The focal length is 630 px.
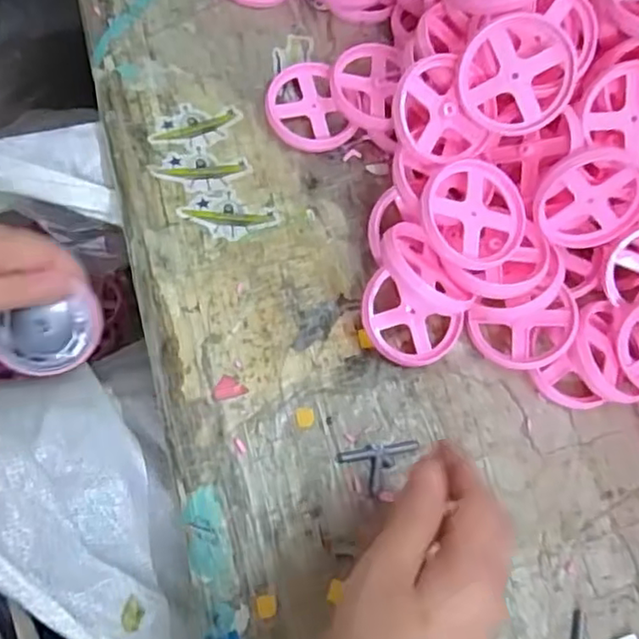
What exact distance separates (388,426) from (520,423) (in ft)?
0.281

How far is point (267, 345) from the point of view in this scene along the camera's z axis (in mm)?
379

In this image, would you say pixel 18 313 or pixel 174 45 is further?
pixel 174 45

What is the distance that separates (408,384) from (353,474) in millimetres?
65

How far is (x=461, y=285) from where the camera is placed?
0.378 metres

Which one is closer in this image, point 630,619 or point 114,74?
point 630,619

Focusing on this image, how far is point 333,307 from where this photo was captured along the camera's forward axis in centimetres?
39.6

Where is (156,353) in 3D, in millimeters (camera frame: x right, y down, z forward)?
(-95, 20, 368)

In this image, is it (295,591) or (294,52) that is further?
(294,52)

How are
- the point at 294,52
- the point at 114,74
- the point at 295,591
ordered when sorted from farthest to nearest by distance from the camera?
the point at 294,52, the point at 114,74, the point at 295,591

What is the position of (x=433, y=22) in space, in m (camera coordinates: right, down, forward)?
(0.073, -0.190, 0.401)

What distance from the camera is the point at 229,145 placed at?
418 millimetres

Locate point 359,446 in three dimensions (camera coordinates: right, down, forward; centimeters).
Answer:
(2.3, 7.3, 37.1)

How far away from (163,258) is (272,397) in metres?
0.107

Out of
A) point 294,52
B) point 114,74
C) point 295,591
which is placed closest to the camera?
point 295,591

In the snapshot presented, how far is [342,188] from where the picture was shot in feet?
1.384

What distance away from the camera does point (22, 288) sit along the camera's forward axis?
361 millimetres

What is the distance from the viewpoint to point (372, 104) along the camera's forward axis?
429 mm

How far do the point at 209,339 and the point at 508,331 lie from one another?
188 millimetres

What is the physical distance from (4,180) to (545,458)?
1.243ft

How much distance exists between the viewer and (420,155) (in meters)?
0.379

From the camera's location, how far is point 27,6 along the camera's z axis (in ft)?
2.118

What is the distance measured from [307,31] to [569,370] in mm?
303
